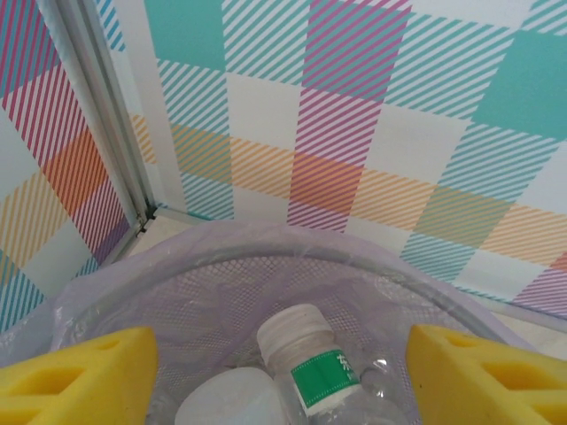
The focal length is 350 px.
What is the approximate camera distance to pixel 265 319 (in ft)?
0.74

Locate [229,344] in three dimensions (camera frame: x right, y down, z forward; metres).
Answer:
(-0.034, 0.089, 0.236)

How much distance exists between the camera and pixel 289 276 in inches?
8.07

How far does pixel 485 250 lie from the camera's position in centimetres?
45.6

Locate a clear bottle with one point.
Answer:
(311, 358)

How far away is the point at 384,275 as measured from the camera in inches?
7.43

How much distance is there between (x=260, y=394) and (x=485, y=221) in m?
0.37

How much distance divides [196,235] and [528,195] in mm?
378

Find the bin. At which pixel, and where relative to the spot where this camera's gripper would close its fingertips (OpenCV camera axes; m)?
(267, 241), offset (-0.007, -0.020, 0.103)

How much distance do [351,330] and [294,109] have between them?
263mm

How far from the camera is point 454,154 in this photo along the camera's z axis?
37.3 cm

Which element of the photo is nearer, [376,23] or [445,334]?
[445,334]

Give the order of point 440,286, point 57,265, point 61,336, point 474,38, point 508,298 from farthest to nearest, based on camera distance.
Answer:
point 508,298
point 57,265
point 474,38
point 440,286
point 61,336

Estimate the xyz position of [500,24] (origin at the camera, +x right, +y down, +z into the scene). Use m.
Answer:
(0.181, -0.154, 0.279)

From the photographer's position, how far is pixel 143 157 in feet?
1.73

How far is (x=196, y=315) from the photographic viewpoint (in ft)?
0.69

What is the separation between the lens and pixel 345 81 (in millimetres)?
352

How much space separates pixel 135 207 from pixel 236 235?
0.45m

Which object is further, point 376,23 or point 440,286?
point 376,23
